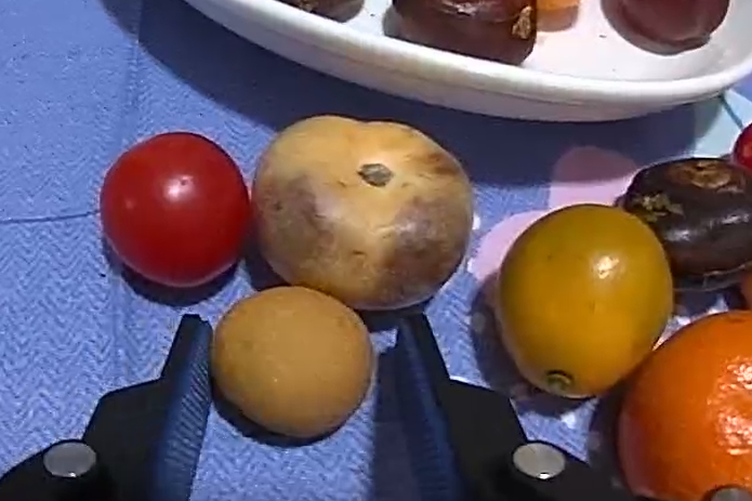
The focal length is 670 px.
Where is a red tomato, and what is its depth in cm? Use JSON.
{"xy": [176, 203], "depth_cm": 12.3}
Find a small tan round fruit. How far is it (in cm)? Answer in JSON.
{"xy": [290, 355], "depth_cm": 10.8}
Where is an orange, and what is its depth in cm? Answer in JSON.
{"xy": [735, 398], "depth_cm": 9.6}
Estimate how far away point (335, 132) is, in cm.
13.2
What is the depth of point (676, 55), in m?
0.199
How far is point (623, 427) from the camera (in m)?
0.113
